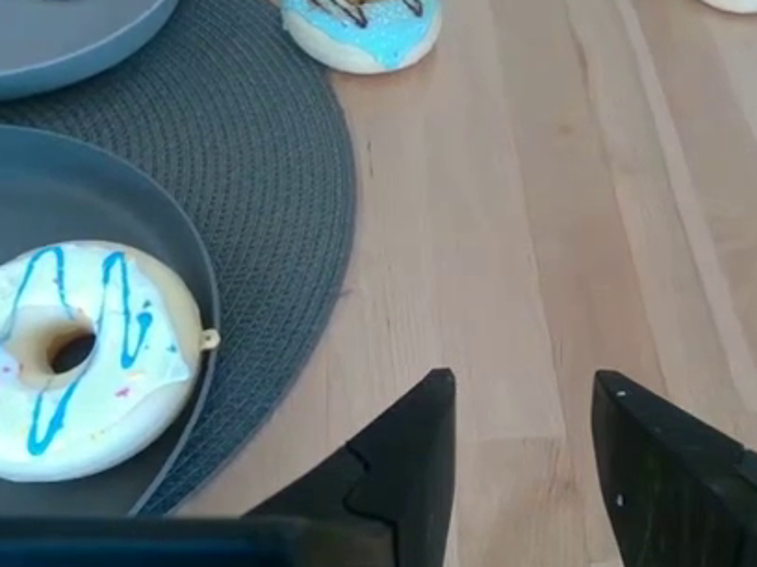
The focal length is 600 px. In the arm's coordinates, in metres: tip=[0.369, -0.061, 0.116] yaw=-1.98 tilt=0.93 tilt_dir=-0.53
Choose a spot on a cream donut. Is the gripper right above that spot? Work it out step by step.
Cream donut: pixel (43, 425)
Where the gripper would land: (440, 546)
Error right in the picture: about -0.123 m
Error up in the picture: about 0.024 m
Picture right, in the arm's axes = (cos(yaw), sin(yaw)) = (cos(-1.98), sin(-1.98)) = (-0.398, -0.917)
Picture up, in the arm's axes = (-sin(yaw), cos(yaw)) = (0.917, -0.398)
Move = error right * picture right + error up * picture up = -0.123 * (-0.398, -0.917) + 0.024 * (0.917, -0.398) = (0.071, 0.103) m
New position = tip + move = (0.369, -0.061) + (0.071, 0.103) = (0.440, 0.042) m
Distance to move = sqrt(0.071^2 + 0.103^2) = 0.125 m
Lined up (within 0.02 m)? 0.125 >= 0.02, so no
